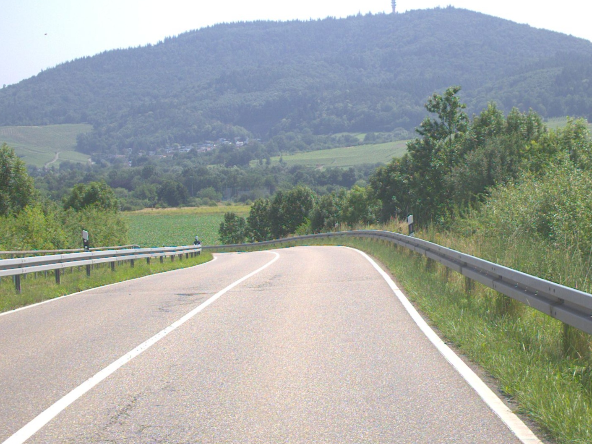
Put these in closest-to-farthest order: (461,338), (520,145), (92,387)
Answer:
(92,387) → (461,338) → (520,145)

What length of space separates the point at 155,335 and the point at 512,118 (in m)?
43.2

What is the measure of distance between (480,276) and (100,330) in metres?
5.67

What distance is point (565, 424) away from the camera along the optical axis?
8837mm

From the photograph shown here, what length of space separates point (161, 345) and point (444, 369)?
13.0 feet

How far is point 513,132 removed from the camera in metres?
58.0

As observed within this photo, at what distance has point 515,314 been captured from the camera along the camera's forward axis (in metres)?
16.2

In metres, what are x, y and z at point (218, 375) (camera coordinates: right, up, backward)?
(-0.65, -1.29, -12.14)

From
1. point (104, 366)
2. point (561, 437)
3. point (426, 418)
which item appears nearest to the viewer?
point (561, 437)

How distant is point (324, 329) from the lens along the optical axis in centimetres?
1687

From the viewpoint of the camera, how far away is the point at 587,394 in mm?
9449

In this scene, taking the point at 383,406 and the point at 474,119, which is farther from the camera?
the point at 474,119

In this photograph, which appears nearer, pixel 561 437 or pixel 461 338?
pixel 561 437

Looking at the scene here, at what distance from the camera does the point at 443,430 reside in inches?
363

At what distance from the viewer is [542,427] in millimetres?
9326

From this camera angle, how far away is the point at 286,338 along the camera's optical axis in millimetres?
15619

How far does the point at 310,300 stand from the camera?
880 inches

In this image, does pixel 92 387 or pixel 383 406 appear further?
pixel 92 387

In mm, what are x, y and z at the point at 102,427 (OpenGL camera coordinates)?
(-1260, -1328, -9364)

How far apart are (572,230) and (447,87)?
34915 millimetres

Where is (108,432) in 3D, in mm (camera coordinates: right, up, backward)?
(-1198, -1332, -9175)

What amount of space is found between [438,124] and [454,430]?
5179cm

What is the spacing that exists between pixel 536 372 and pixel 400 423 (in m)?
1.78
